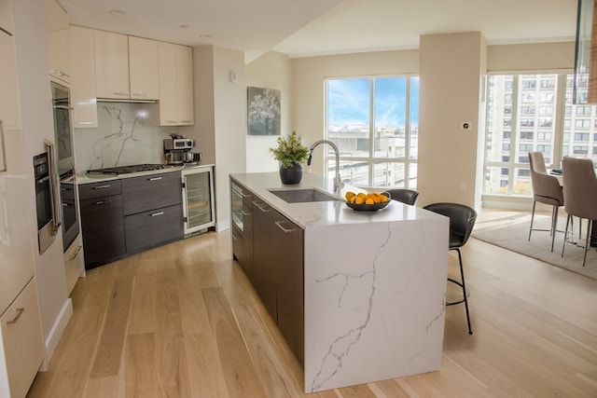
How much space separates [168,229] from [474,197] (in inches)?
167

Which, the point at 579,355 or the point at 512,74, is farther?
the point at 512,74

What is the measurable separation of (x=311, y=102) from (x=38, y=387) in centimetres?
646

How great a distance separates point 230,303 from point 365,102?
5.34 m

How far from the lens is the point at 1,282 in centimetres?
200

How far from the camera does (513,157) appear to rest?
775 centimetres

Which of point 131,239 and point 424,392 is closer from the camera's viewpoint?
point 424,392

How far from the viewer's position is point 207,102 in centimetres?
578

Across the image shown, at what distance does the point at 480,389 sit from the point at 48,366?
7.83ft

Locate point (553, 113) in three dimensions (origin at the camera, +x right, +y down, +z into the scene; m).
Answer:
(4.06, -1.36, 7.48)

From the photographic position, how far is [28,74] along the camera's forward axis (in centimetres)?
264

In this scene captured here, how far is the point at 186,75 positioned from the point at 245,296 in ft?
10.5

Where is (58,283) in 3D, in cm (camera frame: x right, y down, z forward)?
(-158, 56, 310)

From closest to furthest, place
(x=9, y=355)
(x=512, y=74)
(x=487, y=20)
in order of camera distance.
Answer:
(x=9, y=355) < (x=487, y=20) < (x=512, y=74)

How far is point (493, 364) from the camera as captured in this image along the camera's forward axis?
2.69 metres

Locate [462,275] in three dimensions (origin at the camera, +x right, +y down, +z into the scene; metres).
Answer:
(1.12, 0.52, 3.21)

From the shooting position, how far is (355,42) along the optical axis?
7.10 metres

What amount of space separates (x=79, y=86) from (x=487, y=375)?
4.28m

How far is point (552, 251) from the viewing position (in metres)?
5.09

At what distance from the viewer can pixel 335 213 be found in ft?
8.57

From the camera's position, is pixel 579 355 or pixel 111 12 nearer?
pixel 579 355

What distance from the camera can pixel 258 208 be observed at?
11.1ft

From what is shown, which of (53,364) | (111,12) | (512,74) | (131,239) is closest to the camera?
(53,364)
